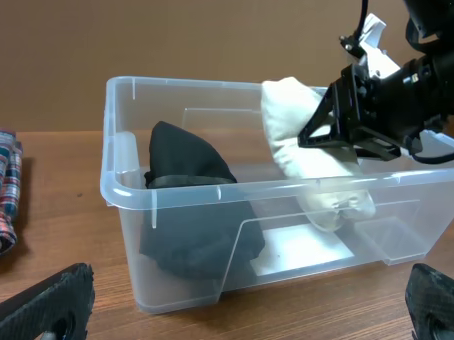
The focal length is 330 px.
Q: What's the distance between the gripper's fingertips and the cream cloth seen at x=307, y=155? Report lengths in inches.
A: 10.4
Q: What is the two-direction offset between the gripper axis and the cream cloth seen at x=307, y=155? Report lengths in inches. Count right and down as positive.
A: [2.3, 2.8]
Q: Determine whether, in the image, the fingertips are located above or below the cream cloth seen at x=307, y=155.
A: below
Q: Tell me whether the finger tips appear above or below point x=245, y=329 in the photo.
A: above
